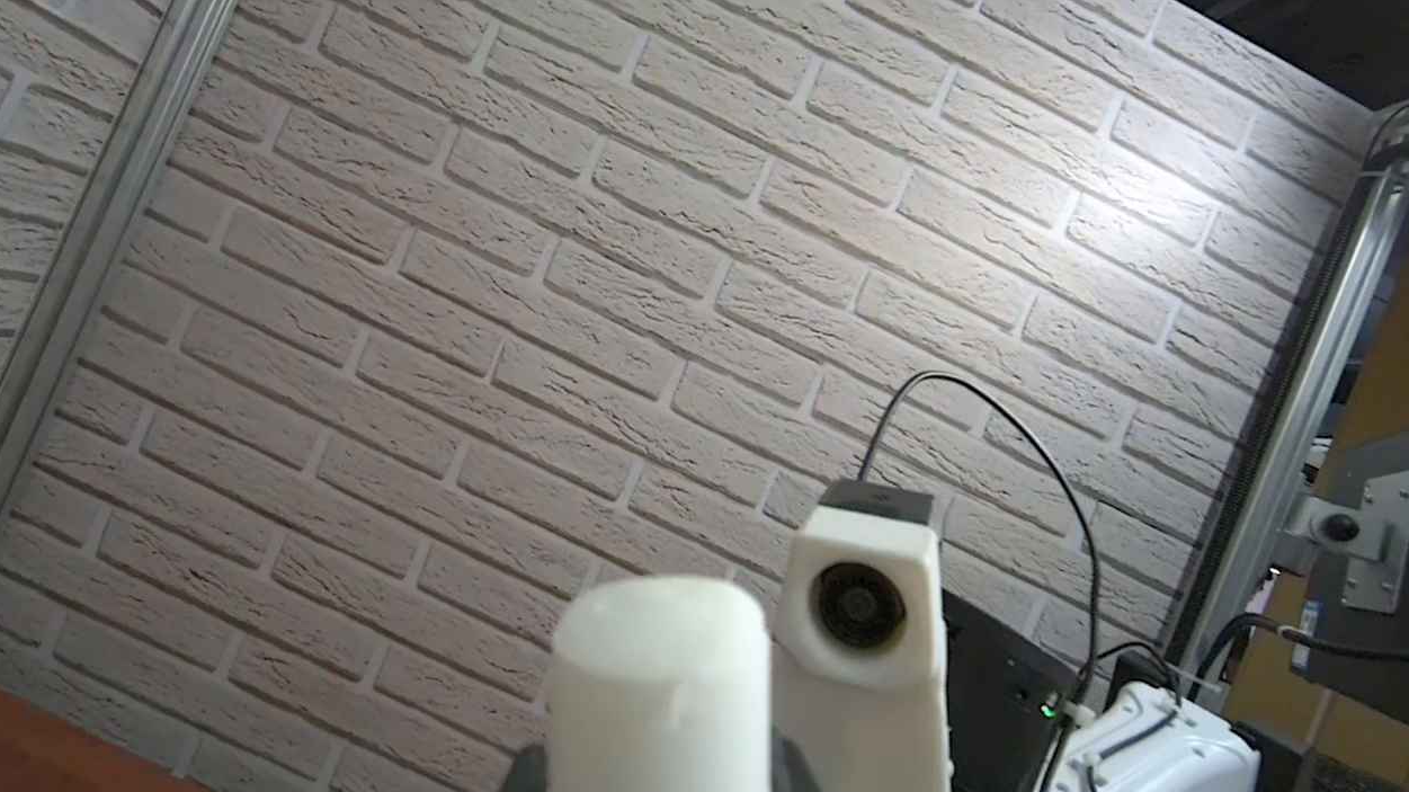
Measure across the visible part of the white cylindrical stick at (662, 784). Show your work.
Real span ≈ 2.2 cm
Opposite edges: (547, 782), (770, 786)
Span in pixels = √((770 - 547)² + (786 - 782)²) = 223 px
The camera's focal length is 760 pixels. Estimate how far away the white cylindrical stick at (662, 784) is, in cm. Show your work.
Depth = focal length × real span / span in pixels = 760 × 2.2 / 223 = 7.5 cm
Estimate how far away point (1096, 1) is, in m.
0.687
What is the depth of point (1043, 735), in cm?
23.5
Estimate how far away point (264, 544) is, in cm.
67.7
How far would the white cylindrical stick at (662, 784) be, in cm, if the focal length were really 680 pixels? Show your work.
Depth = focal length × real span / span in pixels = 680 × 2.2 / 223 = 6.7 cm
